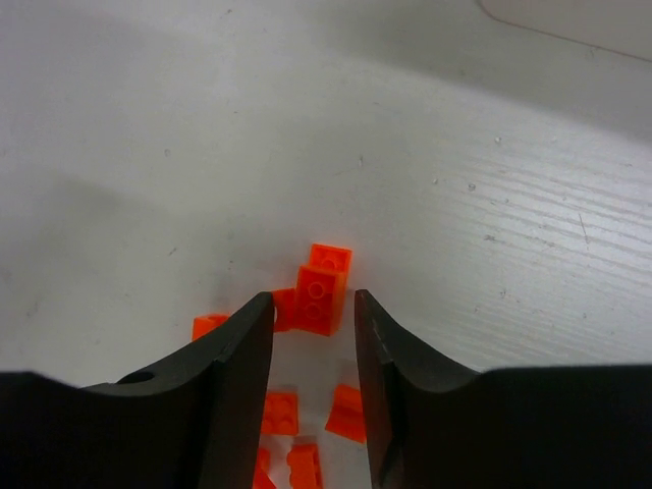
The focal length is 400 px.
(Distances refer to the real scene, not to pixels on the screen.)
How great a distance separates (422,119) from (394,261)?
0.183ft

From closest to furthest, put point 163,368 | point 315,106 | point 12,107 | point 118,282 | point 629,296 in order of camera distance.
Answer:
point 163,368 < point 629,296 < point 315,106 < point 118,282 < point 12,107

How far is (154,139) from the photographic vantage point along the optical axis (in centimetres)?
18.5

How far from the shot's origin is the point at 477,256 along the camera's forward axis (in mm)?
148

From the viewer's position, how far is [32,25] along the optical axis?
206 mm

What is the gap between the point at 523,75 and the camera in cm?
14.6

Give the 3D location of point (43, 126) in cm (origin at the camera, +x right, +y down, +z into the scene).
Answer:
(-14.4, -6.1, 20.2)

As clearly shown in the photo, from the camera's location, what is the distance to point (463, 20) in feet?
0.500

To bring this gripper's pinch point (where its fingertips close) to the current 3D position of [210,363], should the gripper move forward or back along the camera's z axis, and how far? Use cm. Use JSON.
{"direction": "back", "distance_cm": 6.8}

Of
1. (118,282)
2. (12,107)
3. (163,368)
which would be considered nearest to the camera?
(163,368)

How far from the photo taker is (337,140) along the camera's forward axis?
0.163 metres

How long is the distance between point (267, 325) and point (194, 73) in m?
0.123

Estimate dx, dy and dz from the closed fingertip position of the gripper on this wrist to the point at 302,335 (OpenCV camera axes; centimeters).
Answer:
(-0.5, 1.7, 1.5)

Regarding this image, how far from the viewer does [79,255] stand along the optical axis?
0.193 m

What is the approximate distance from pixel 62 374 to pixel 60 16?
0.179 meters

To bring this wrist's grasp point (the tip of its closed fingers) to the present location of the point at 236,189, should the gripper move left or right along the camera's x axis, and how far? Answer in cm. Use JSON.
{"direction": "left", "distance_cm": 3.4}

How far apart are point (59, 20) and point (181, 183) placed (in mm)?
113

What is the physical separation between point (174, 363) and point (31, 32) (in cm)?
22.0

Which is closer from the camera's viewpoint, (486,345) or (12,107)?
(486,345)

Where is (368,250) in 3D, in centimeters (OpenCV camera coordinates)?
(1.6, 0.1, 15.9)

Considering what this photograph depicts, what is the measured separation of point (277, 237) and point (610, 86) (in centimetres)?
13.4

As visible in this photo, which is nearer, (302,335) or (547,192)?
(547,192)

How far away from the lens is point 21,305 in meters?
0.201

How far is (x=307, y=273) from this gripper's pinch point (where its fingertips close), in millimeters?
12

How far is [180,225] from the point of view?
0.590 feet

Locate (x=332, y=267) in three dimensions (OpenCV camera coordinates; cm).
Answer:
(0.2, 0.8, 15.9)

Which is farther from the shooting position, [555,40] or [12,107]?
[12,107]
